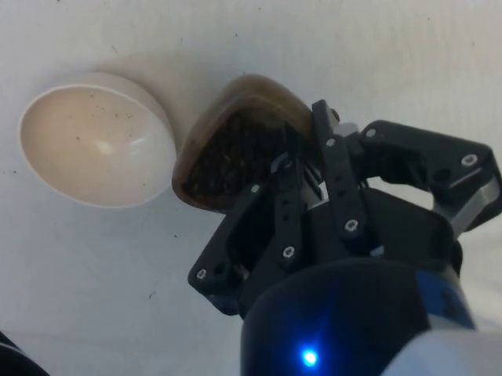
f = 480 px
**Question:** Is the bowl's width under 20 cm? Answer yes or no.
**Answer:** yes

**Question:** How far back from the lens is the bowl? Reply in plain English.
**Answer:** Approximately 42.0 cm.

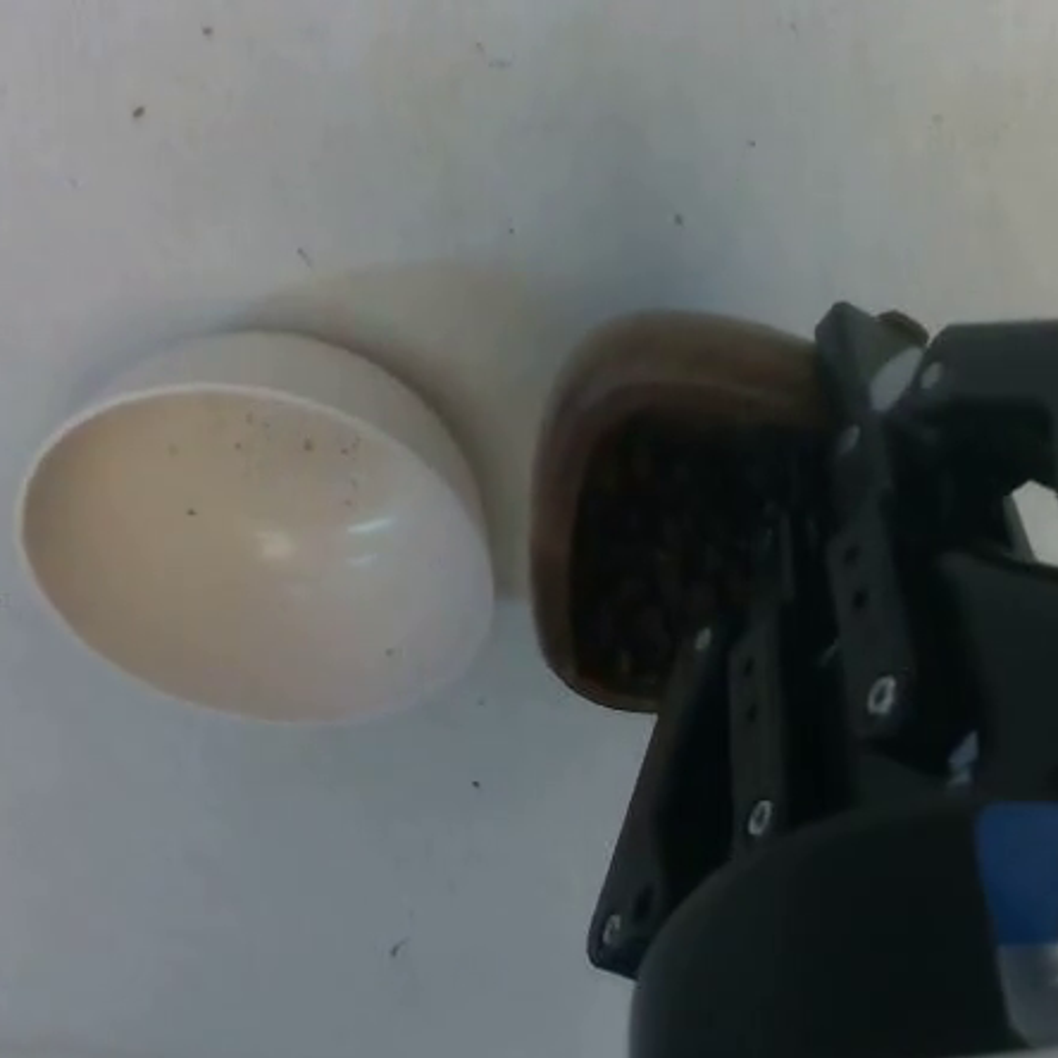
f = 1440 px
**Question:** How far back from the lens is the bowl? Reply in plain English.
**Answer:** Approximately 42.4 cm.

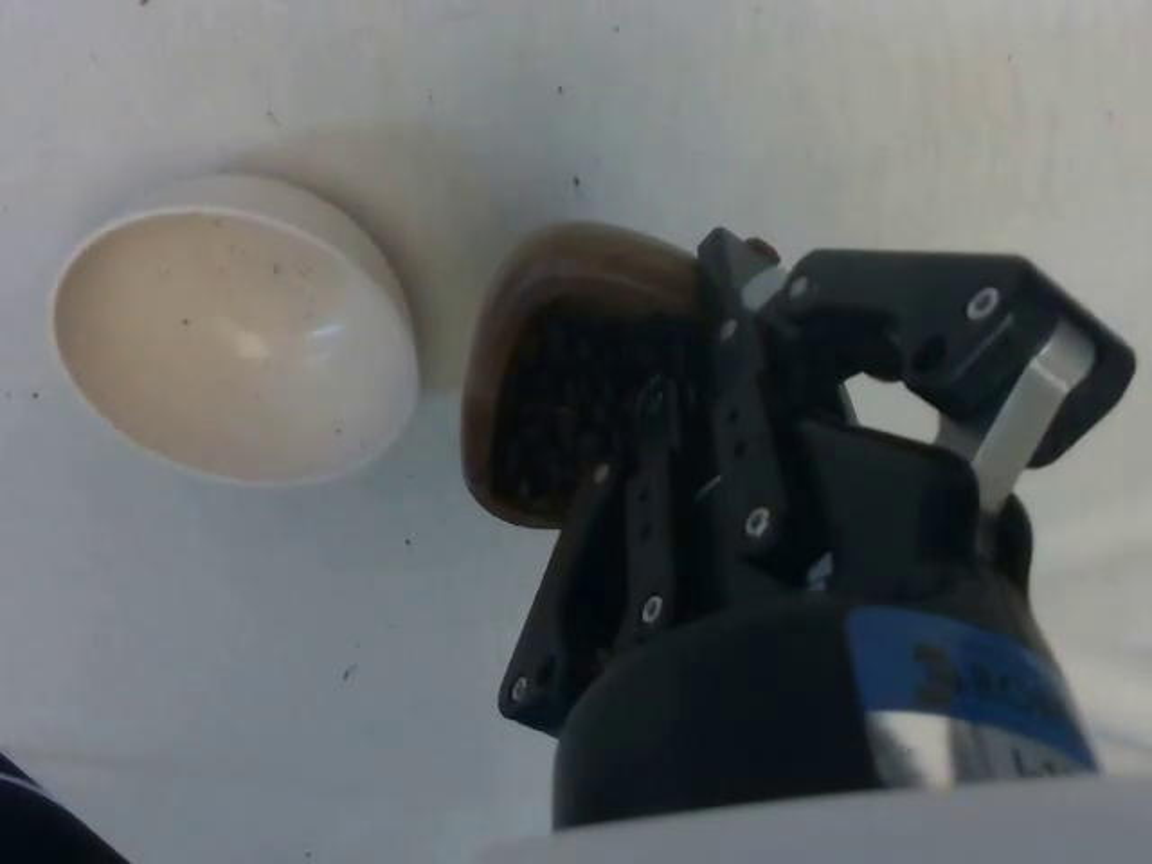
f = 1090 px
**Question:** How far back from the lens is the bowl? Reply in plain English.
**Answer:** Approximately 41.5 cm.

